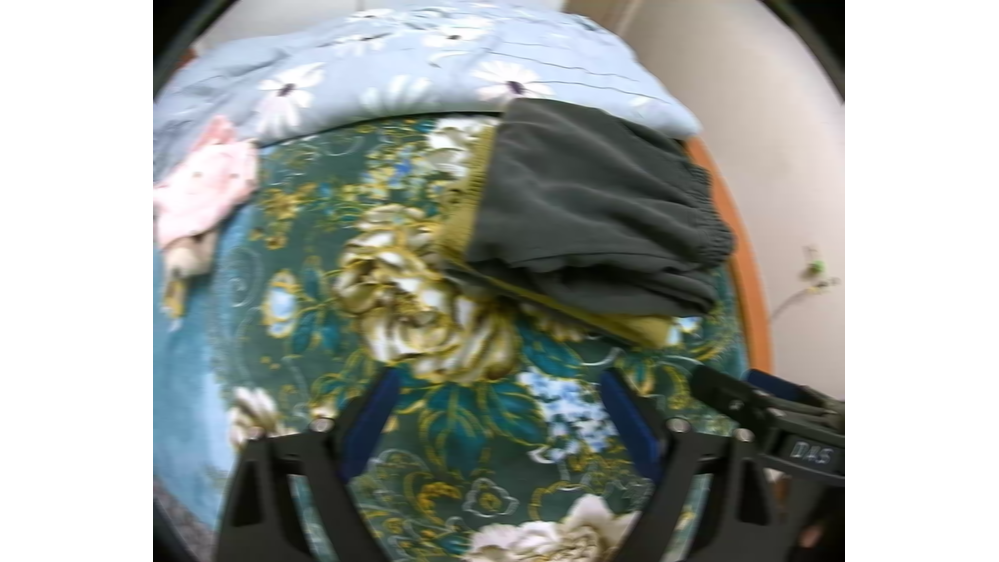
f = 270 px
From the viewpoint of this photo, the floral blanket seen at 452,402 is twenty-five centimetres away.
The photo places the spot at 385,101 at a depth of thirty-two centimetres.
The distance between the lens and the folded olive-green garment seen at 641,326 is twenty-two centimetres.
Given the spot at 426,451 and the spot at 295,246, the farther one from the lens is the spot at 295,246.
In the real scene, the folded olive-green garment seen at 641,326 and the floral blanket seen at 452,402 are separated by twenty centimetres, point to point.
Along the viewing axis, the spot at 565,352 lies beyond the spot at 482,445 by four centimetres.
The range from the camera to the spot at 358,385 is twenty-five centimetres.
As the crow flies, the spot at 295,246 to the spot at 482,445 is thirty-four centimetres.
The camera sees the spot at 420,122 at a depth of thirty-six centimetres.
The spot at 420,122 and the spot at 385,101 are seven centimetres apart.
